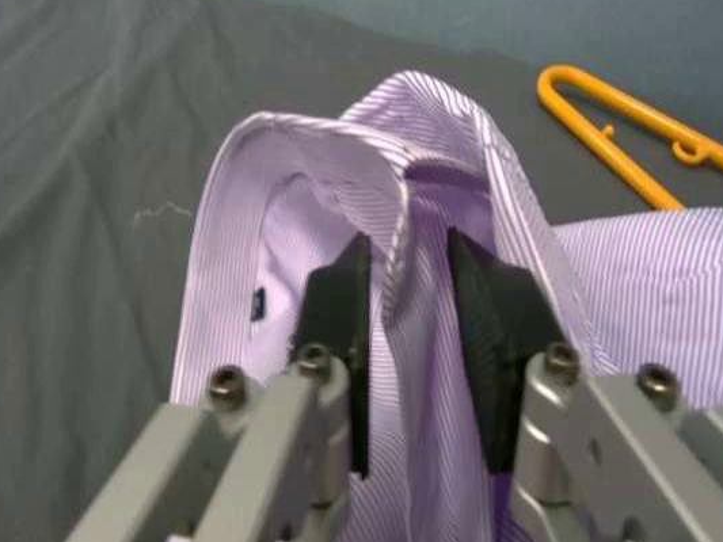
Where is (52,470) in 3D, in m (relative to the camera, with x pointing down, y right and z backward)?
(0.066, -0.136, -0.194)

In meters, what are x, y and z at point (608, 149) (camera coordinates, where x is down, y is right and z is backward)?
(-0.066, 0.178, -0.311)

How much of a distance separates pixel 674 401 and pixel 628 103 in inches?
12.63

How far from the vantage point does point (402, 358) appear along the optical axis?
134mm

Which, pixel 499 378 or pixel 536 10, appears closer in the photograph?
pixel 499 378

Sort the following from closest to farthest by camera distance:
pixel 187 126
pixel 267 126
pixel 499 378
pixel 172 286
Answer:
pixel 499 378 → pixel 267 126 → pixel 172 286 → pixel 187 126

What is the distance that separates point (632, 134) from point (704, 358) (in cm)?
18.8

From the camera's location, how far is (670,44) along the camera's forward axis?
15.00 inches

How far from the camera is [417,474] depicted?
5.44 inches

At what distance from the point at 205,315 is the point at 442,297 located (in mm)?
114

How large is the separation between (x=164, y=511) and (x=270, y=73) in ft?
1.164

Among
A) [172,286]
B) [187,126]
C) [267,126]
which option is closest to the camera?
[267,126]

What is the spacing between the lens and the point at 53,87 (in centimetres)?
35.3

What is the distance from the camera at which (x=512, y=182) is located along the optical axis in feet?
0.460

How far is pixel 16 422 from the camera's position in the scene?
0.671 feet

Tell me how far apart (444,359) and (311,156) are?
8.3 centimetres

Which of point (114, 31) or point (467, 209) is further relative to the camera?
point (114, 31)

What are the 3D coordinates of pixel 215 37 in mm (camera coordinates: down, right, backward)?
(-166, -139, -418)

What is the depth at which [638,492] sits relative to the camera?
6.4cm

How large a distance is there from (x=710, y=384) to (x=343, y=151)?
0.172 metres

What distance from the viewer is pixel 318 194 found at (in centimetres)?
19.0

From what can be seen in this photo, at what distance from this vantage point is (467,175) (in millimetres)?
152

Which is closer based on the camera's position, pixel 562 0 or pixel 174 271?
pixel 174 271
